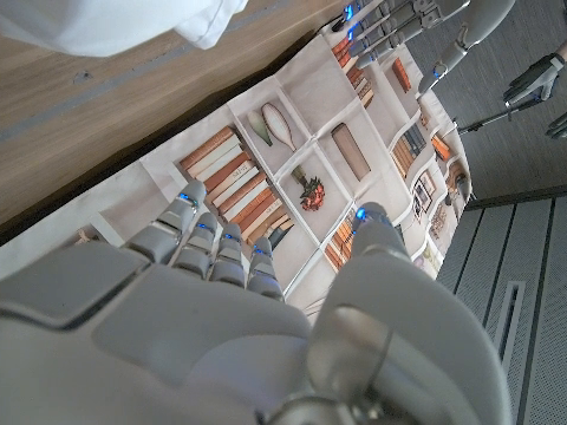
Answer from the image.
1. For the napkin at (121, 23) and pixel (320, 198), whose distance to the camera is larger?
Pixel (320, 198).
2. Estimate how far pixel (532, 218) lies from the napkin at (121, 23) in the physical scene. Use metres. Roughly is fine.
Around 2.43 metres.
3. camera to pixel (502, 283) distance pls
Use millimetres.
I'd say 1529 millimetres.
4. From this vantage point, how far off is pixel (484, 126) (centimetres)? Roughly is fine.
Somewhere near 195 centimetres.
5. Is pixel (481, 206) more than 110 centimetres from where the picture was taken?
yes
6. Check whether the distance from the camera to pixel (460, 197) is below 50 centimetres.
no
